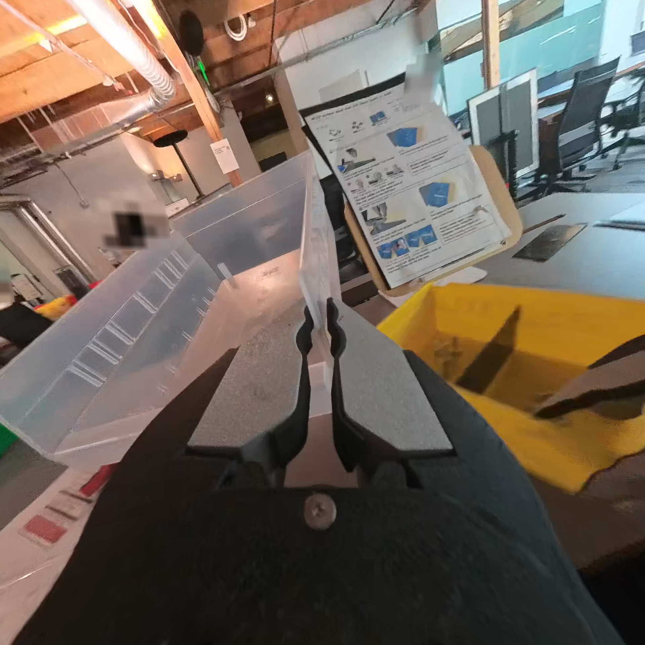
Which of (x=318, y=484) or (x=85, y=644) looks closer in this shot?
(x=85, y=644)

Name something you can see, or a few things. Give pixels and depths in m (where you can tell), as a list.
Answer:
- clear plastic bin [122,331]
- yellow bin [558,454]: 0.238 m
- black divider [488,363]: 0.423 m
- printed instruction sheet [412,188]: 0.561 m

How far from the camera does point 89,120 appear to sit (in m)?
4.00

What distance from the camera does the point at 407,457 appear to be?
2.48 inches

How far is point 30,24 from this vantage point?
90.58 inches

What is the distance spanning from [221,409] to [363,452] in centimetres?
3.9

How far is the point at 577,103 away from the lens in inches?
80.35

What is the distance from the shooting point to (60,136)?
13.194 feet

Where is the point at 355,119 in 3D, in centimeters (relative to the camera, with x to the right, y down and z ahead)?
(7.3, -45.0, 60.1)

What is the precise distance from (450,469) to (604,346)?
42.9 centimetres

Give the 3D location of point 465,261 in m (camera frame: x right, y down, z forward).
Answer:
(0.284, -0.121, 0.536)

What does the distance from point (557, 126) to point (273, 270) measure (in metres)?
2.98

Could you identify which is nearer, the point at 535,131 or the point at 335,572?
the point at 335,572

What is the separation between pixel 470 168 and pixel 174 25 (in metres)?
5.03

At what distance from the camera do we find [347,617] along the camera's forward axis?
0.04 m

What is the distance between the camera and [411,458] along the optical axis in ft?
0.21

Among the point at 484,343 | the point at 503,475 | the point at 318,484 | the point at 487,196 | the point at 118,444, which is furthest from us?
the point at 487,196

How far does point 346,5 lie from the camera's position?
15.342ft
